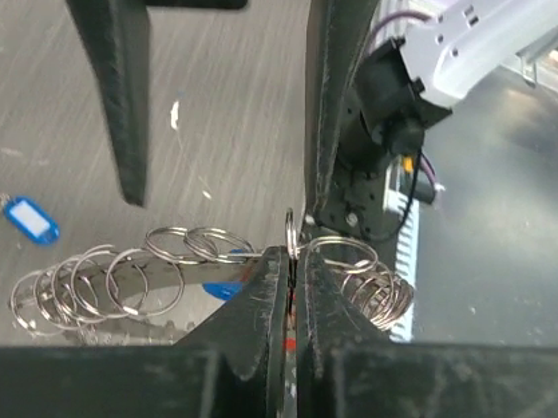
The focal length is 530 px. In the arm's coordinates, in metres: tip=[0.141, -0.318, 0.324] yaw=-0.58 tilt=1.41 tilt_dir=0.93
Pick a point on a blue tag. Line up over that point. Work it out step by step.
Blue tag: pixel (23, 212)
Going straight down, the gripper lands at: (155, 407)
Offset right in the image ~ -0.125 m
Offset up in the image ~ 0.140 m
Image right, in the arm's axes = (cos(yaw), sin(yaw)) = (cos(-0.58), sin(-0.58)) = (0.836, -0.548)
Image up, in the arm's axes = (-sin(yaw), cos(yaw)) = (0.548, 0.836)
Move = offset right * image right + offset up * image up = -0.125 * (0.836, -0.548) + 0.140 * (0.548, 0.836) = (-0.028, 0.186) m
Target = tip + move = (0.141, -0.318) + (-0.028, 0.186) = (0.113, -0.132) m
Length of the move = sqrt((-0.028)**2 + 0.186**2) = 0.188 m
Already lined up (within 0.02 m)? 0.188 >= 0.02, so no
